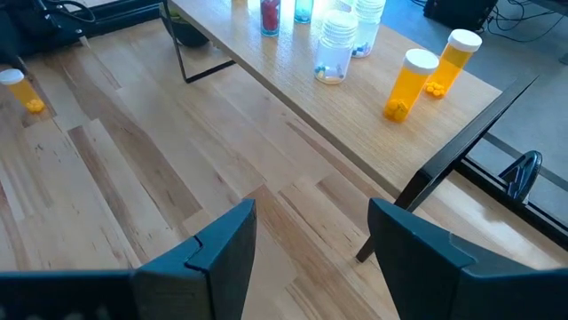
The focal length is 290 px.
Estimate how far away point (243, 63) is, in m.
0.310
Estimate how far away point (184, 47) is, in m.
0.553
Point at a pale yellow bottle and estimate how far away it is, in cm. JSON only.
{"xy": [12, 79], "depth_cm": 38.3}
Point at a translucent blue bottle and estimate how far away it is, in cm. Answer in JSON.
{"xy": [304, 16], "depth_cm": 35.4}
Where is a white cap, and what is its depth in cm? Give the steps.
Position in the image: (464, 40)
Edges: (450, 35), (479, 46)
Span in the image = √((479 - 450)² + (46 - 35)²) = 31 px
Real span ≈ 2.6 cm
Depth = focal length · real span / span in the image = 290 · 2.6 / 31 = 24.3 cm
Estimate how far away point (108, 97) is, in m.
0.459
